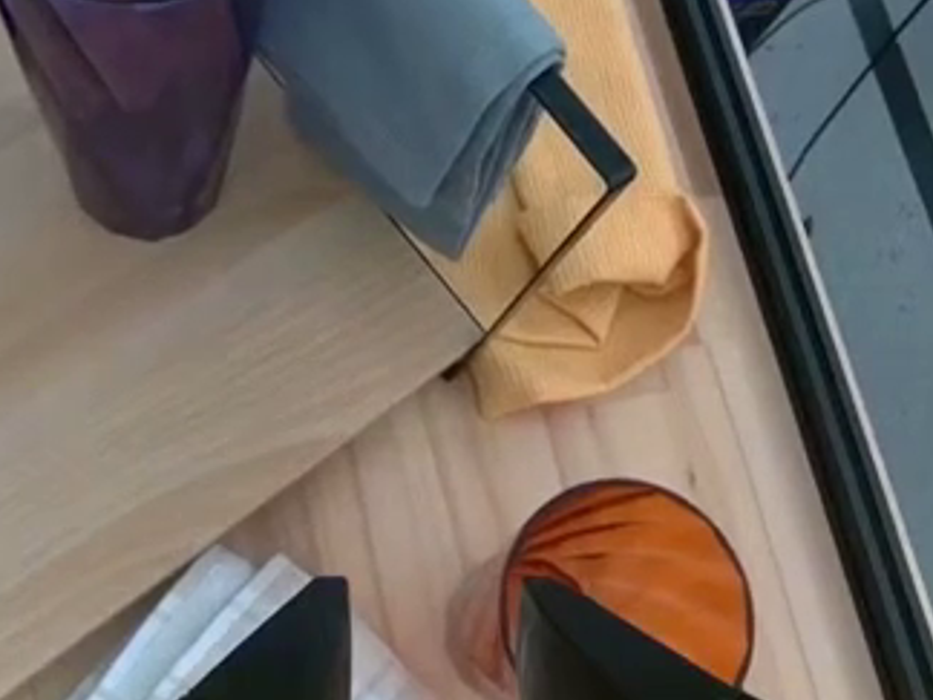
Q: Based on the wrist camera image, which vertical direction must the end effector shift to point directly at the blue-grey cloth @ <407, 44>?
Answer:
Up, toward the blue-grey cloth @ <407, 44>.
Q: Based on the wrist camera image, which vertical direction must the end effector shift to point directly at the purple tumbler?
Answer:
Up, toward the purple tumbler.
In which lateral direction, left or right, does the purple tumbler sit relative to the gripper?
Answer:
The purple tumbler? left.
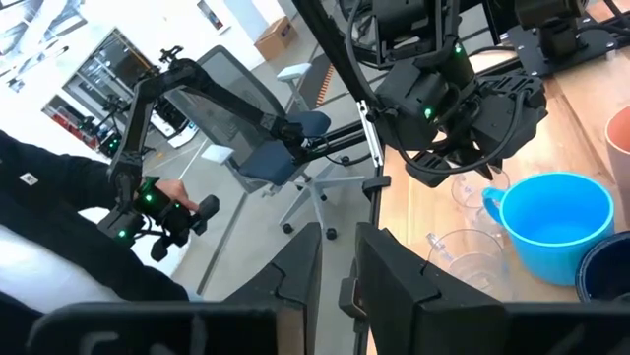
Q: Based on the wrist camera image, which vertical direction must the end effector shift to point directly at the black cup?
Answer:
Down, toward the black cup.
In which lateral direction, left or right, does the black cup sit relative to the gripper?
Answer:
The black cup? right.
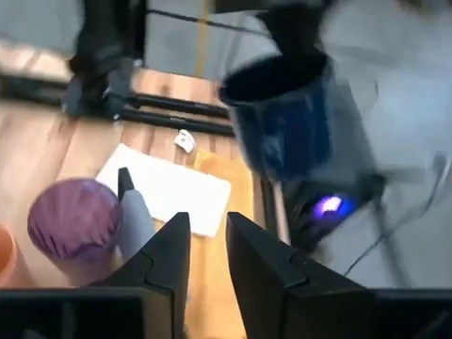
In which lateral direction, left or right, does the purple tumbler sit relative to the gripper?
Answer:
The purple tumbler? left.
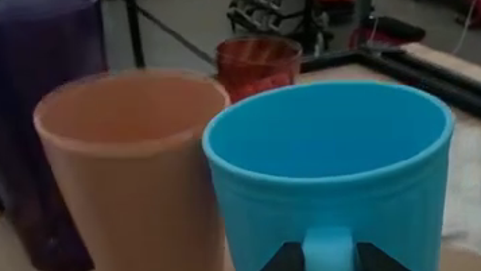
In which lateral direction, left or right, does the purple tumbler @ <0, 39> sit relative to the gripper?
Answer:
The purple tumbler? left.
